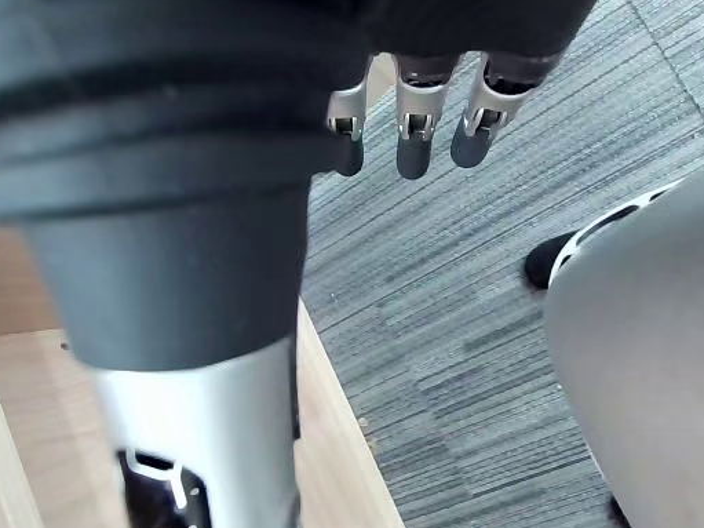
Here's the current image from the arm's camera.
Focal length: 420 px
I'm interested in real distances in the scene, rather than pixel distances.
1. Please estimate how far pixel (655, 7) lies from pixel (372, 207). Use a full sentence.
Taking depth into account, pixel (655, 7) and pixel (372, 207) are 42.4 cm apart.
2. For the log: distance between pixel (358, 452) and pixel (163, 251)? Use a full sentence.
A string stretched from pixel (358, 452) to pixel (163, 251) would measure 62.6 cm.
3. whether pixel (372, 207) is farther from the viewer than pixel (692, 185)
Yes.
